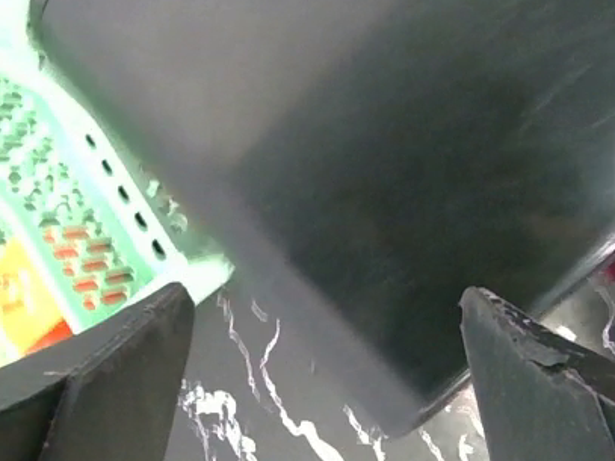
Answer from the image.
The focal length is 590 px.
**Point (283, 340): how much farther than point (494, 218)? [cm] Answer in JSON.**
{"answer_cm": 23.6}

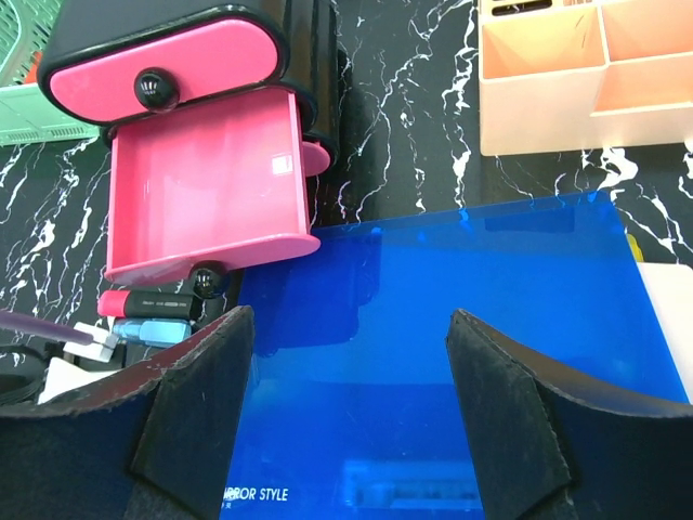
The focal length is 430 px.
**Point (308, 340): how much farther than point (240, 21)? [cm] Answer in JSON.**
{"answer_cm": 7.2}

